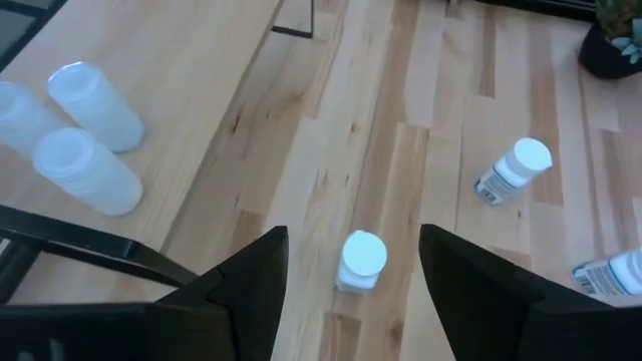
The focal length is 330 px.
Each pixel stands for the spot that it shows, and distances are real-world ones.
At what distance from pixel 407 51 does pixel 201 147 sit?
388mm

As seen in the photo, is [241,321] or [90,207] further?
[90,207]

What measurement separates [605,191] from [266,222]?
0.433 meters

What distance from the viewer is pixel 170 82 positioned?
0.907 feet

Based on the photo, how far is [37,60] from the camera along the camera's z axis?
0.280 m

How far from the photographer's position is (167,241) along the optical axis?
0.221 metres

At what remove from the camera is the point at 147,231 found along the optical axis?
0.723 feet

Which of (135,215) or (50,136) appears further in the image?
(135,215)

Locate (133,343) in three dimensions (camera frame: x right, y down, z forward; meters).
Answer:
(-0.022, 0.018, 0.037)

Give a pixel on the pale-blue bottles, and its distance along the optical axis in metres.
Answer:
(84, 135), 0.183 metres

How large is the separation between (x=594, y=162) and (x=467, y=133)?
0.562 ft

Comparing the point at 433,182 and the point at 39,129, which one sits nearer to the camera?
the point at 39,129

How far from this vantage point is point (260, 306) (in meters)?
0.075

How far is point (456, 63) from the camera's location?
50.2 centimetres

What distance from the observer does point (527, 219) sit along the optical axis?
1.290 ft

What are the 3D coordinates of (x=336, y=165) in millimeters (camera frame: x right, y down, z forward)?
(16, -23, 415)

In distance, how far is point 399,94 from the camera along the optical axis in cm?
47.0

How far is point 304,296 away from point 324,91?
0.281 meters
